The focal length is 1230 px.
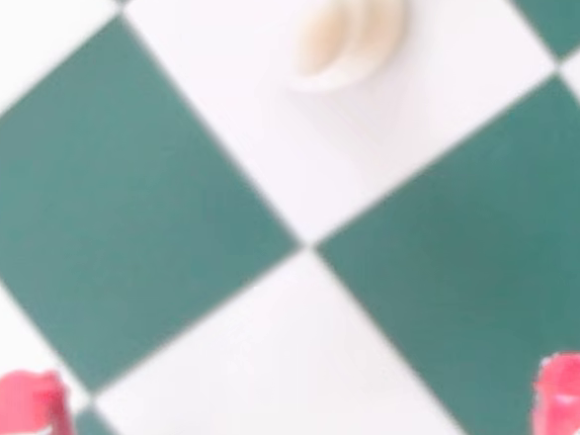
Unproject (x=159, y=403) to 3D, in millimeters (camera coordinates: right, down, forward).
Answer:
(-17, 24, 156)

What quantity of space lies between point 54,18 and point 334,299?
4.9 centimetres

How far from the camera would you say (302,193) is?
0.146m

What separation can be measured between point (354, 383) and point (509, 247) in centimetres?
2.6

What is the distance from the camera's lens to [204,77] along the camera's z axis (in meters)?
0.145

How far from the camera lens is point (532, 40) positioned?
0.137 metres

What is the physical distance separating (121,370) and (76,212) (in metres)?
0.021

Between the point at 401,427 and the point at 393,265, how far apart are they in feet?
0.070

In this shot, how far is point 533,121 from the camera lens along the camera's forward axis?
5.50 inches

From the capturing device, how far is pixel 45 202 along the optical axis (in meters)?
0.152

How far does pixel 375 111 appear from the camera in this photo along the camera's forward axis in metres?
0.142

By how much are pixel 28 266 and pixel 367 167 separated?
0.046 metres

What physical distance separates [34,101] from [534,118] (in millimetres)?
61

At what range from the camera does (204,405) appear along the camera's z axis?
0.155 metres

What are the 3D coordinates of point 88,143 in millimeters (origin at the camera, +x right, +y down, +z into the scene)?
(-25, -9, 149)

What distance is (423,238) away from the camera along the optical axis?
0.145 m

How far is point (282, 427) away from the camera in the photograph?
0.505 ft

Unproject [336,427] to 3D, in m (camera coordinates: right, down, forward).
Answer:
(0.006, 0.027, 0.153)
